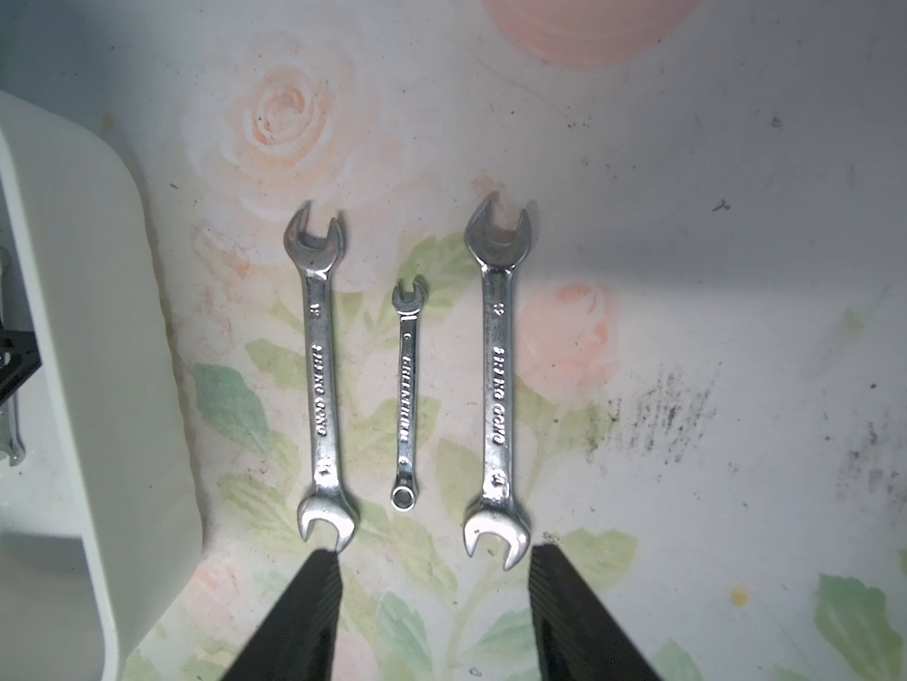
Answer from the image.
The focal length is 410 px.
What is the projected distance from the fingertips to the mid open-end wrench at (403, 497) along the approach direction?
about 8cm

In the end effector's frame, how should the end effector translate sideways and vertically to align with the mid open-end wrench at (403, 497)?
left: 1cm, then down: 7cm

